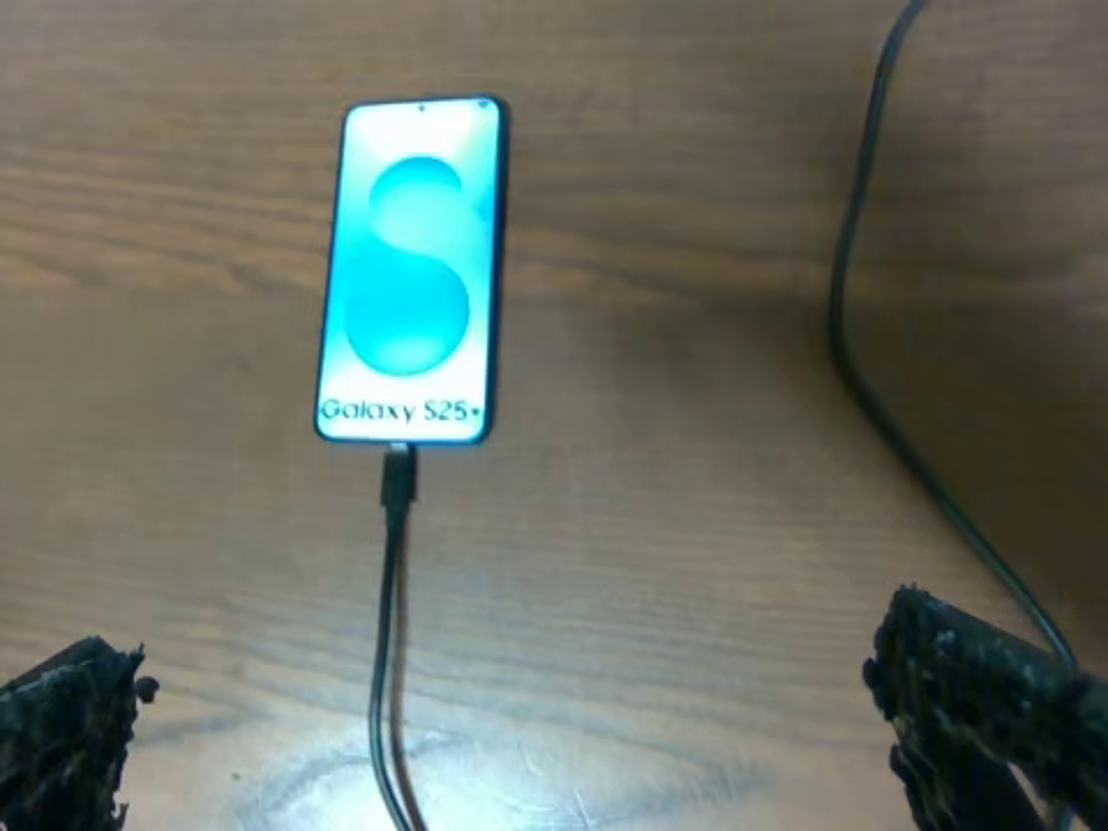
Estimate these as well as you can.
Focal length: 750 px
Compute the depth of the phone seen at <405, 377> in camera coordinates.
32 cm
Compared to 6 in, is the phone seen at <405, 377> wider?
No
